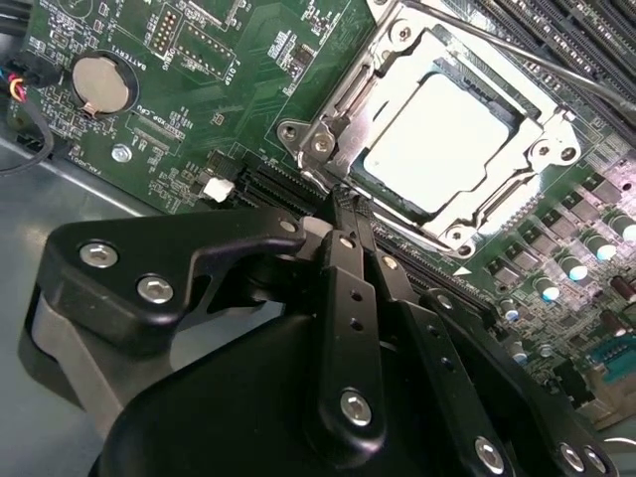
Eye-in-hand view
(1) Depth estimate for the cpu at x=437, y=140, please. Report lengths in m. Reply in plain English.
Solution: In camera coordinates, the cpu at x=437, y=140 has a depth of 0.14 m.
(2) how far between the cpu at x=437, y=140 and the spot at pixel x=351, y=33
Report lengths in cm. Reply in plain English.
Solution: Going straight from the cpu at x=437, y=140 to the spot at pixel x=351, y=33 covers 5 cm.
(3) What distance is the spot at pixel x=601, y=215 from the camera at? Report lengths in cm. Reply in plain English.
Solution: Measured from the camera, the spot at pixel x=601, y=215 is 17 cm away.
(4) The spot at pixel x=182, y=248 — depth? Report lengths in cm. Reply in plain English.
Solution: Measured from the camera, the spot at pixel x=182, y=248 is 8 cm away.
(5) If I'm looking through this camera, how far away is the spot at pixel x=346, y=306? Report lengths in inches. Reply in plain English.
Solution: Relative to the camera, the spot at pixel x=346, y=306 sits at a depth of 3 in.
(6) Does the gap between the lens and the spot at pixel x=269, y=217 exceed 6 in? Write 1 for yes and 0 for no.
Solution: 0
